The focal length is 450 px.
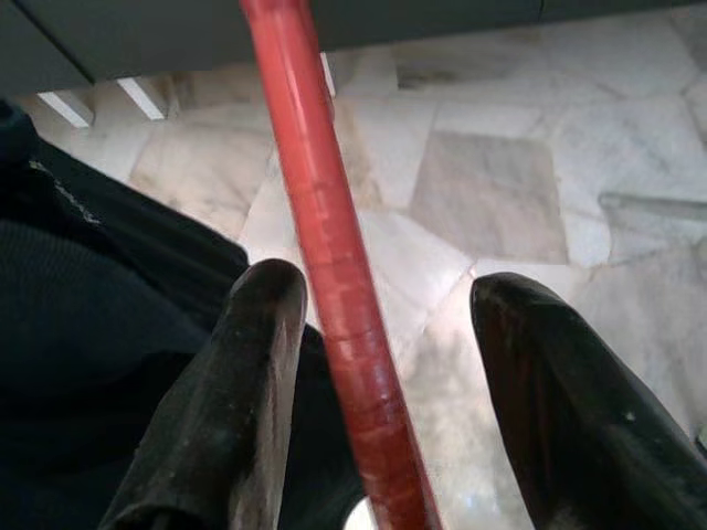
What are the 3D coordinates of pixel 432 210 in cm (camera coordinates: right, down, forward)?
(13.8, -10.8, 83.8)

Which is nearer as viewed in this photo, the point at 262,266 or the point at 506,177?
the point at 262,266

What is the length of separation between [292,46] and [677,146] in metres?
0.965

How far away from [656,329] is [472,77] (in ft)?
1.937

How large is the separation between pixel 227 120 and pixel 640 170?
32.81 inches

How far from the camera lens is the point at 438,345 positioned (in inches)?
29.60

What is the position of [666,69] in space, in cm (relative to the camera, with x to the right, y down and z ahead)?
(60.6, -39.4, 87.0)

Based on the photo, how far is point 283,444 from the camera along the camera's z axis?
73mm

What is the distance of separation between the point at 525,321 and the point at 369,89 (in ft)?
3.120

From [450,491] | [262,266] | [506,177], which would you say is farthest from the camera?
[506,177]

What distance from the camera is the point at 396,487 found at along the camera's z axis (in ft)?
0.296

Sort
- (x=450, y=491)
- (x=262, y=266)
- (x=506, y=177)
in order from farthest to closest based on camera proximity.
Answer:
(x=506, y=177)
(x=450, y=491)
(x=262, y=266)

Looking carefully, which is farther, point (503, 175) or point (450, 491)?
point (503, 175)

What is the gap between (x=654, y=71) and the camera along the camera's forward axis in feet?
2.860

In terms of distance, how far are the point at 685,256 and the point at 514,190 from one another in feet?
0.988

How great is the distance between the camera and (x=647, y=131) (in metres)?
0.834

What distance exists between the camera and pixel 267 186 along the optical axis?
901mm

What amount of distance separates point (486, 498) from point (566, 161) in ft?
1.988

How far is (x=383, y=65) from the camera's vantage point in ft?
3.151

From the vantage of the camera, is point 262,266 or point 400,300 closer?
point 262,266

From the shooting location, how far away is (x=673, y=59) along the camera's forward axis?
87.5 centimetres

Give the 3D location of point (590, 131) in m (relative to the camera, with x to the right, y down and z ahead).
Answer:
(0.444, -0.262, 0.849)

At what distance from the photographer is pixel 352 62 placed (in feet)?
3.191
